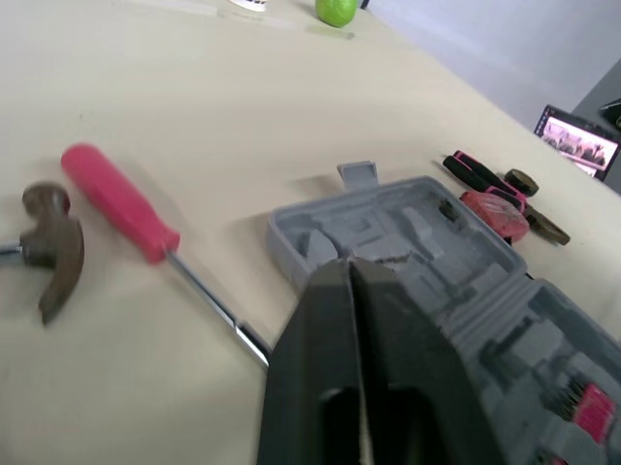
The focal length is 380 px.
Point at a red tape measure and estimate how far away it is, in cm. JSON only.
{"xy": [495, 214], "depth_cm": 35.4}
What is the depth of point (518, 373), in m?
0.225
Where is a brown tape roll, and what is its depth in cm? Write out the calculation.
Position in the image: (521, 179)
Edge pixels: (507, 171), (536, 192)
Apparent size = sqrt((536 - 507)^2 + (192 - 171)^2) = 36 px
Real size ≈ 4.0 cm
Distance from the camera = focal length * real size / apparent size = 380 * 4.0 / 36 = 42.2 cm
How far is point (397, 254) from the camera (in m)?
0.256
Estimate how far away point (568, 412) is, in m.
0.214
